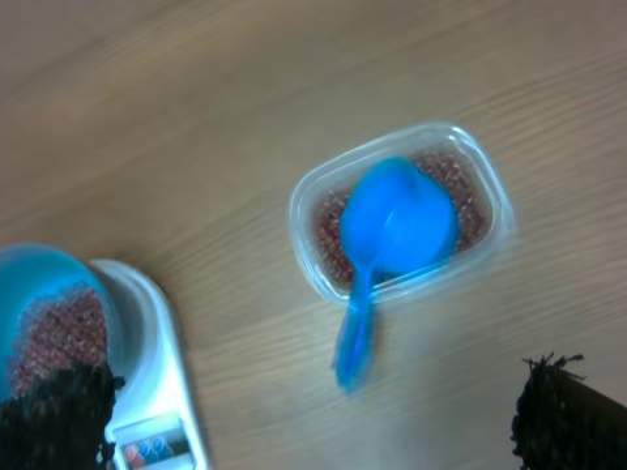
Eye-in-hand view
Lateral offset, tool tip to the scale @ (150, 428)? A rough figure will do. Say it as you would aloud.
Left fifteen centimetres.
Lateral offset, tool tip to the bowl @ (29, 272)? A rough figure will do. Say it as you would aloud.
Left twenty-six centimetres.
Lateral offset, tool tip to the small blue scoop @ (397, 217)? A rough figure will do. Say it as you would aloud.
Right five centimetres.
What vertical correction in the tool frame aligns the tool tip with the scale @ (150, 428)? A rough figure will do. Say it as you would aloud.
Down twenty-five centimetres.
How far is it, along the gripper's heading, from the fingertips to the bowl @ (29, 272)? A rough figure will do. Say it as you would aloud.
Twenty-five centimetres.
